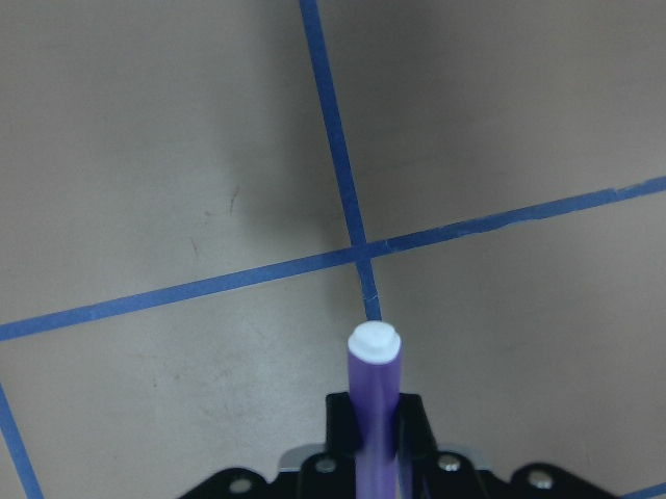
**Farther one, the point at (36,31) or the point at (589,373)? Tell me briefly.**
the point at (589,373)

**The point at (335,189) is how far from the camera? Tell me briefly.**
Around 0.303 metres.

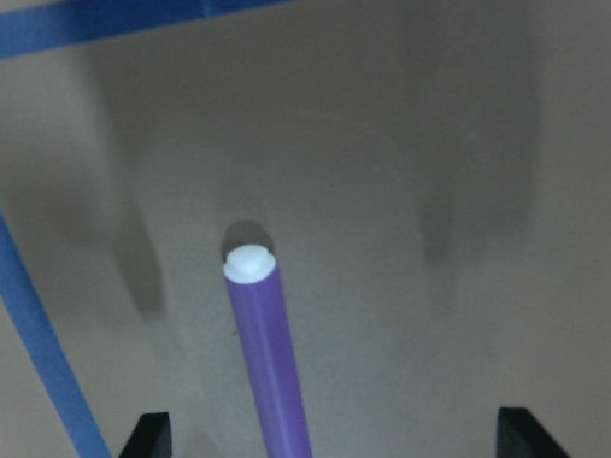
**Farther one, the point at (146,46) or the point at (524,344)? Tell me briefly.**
the point at (524,344)

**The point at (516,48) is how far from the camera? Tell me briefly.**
Around 0.155 metres.

